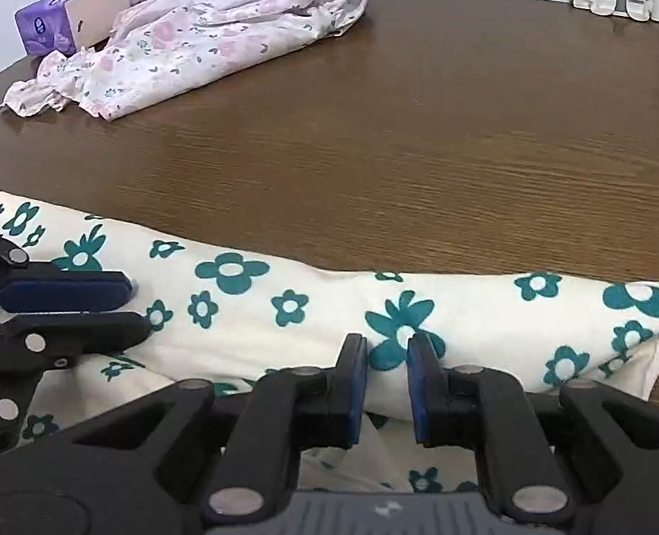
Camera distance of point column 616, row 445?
0.064 m.
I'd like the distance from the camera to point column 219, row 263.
0.201 m.
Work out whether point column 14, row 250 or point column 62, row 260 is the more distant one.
Point column 62, row 260.
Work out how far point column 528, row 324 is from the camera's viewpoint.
0.151 m.
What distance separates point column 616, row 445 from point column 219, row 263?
0.163 m.
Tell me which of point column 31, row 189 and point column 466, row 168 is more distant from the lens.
Point column 31, row 189.
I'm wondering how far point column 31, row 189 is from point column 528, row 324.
0.313 m.
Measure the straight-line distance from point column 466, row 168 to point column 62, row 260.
0.207 m.
